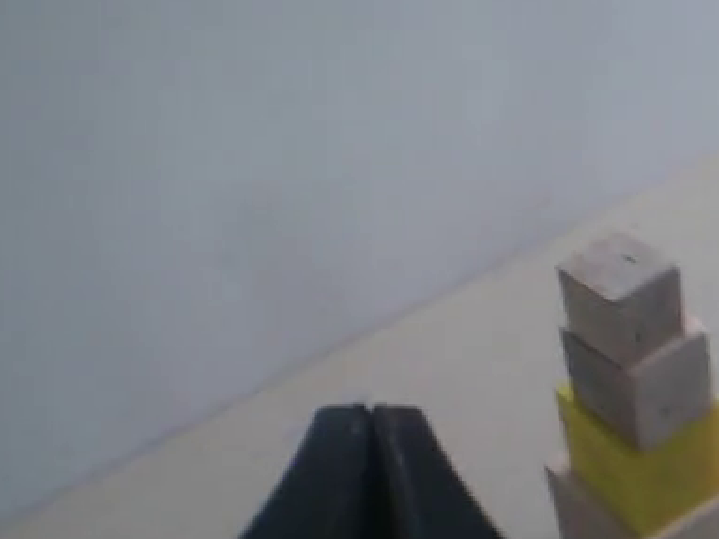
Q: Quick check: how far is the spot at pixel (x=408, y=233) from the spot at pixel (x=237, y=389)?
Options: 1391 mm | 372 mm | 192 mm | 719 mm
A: 192 mm
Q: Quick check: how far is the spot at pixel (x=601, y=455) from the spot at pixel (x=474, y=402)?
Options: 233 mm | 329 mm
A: 233 mm
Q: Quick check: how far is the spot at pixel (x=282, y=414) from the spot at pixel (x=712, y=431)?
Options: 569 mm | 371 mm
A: 371 mm
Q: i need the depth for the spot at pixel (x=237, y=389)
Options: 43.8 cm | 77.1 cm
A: 77.1 cm
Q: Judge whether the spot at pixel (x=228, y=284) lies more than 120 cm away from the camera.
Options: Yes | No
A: No
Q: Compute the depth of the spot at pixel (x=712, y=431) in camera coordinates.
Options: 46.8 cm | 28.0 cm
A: 46.8 cm
